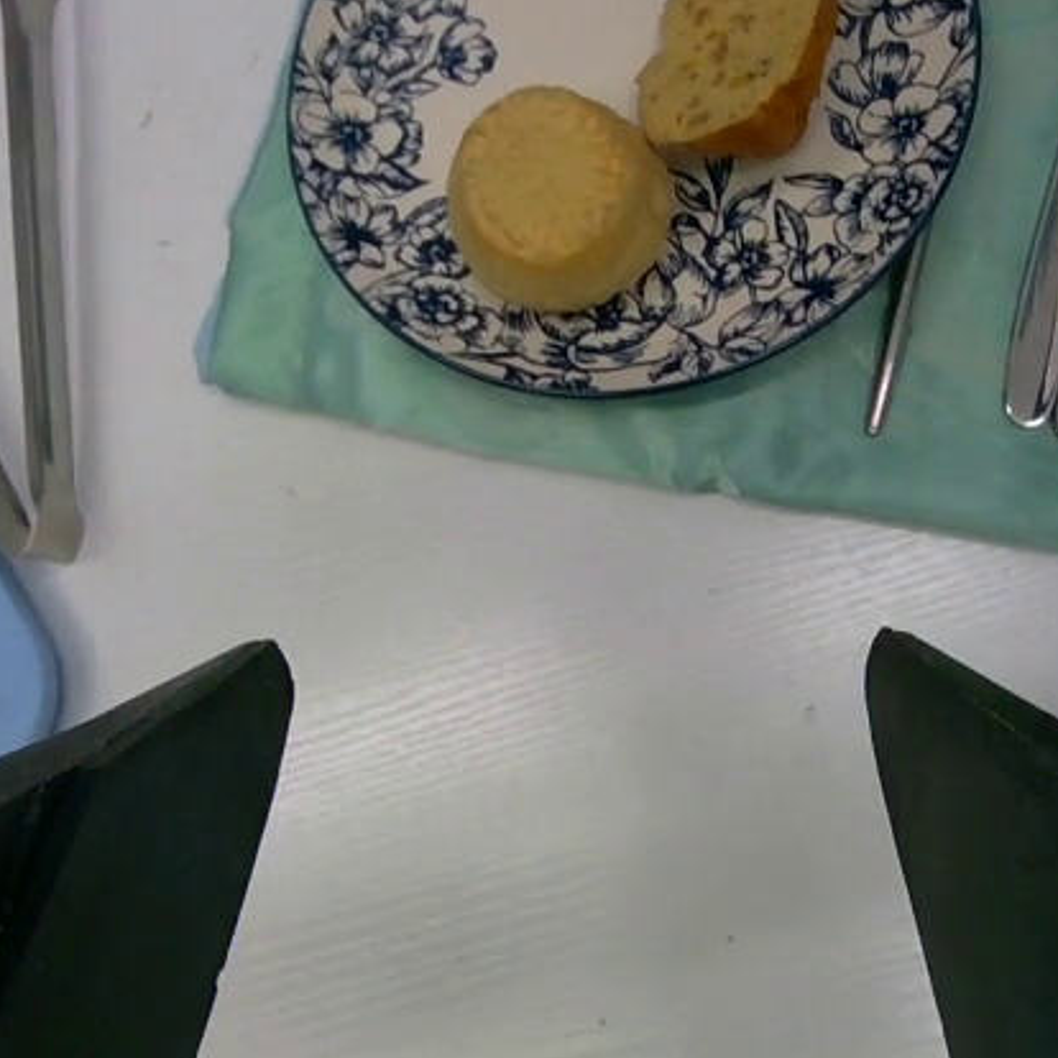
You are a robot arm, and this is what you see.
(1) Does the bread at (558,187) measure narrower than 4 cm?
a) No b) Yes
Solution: a
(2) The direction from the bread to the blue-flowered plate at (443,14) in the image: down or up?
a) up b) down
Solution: a
